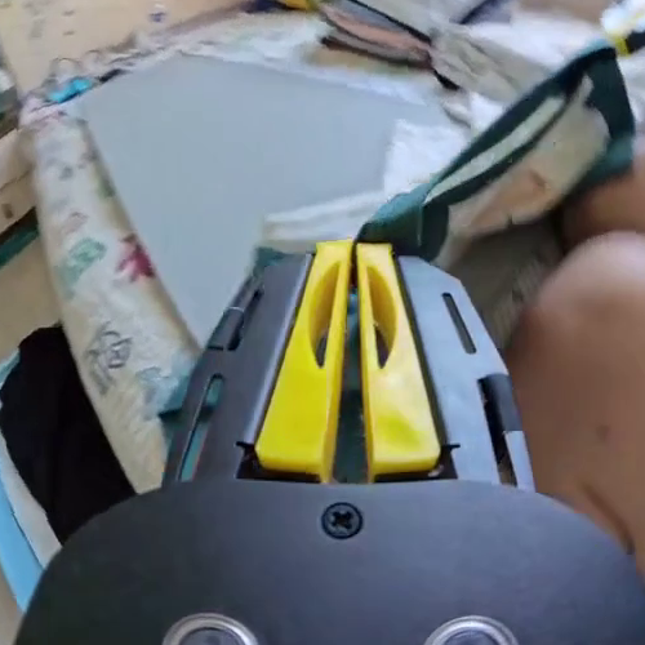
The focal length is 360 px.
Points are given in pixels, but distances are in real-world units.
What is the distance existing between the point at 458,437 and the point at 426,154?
0.397 meters

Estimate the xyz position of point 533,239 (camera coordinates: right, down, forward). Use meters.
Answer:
(0.193, -0.069, 0.290)

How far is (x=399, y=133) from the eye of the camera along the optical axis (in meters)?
0.424

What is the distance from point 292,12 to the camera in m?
1.302

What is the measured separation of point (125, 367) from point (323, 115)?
45.8 cm

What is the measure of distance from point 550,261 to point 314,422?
0.981 ft

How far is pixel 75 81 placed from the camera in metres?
1.097

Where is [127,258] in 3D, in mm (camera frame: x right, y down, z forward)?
(-239, -67, 404)

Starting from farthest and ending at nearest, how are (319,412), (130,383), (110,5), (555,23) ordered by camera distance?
(110,5) → (555,23) → (130,383) → (319,412)

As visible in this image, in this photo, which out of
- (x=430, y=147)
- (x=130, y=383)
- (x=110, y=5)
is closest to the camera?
(x=130, y=383)

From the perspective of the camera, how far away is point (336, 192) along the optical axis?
1.266 ft

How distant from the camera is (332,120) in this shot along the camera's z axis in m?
0.494

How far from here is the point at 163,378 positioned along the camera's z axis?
0.300 m

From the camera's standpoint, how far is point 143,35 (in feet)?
4.000

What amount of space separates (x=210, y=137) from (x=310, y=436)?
0.600 m

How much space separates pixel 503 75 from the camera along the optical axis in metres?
0.449

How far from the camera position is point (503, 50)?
0.427 m

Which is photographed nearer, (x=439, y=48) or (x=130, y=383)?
(x=130, y=383)

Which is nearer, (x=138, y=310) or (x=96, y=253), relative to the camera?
(x=138, y=310)

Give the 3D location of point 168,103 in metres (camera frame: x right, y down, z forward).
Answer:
(-0.380, -0.492, 0.707)

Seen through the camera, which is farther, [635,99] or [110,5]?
[110,5]

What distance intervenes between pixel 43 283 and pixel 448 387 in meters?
1.544

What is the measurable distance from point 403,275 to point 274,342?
0.137 ft
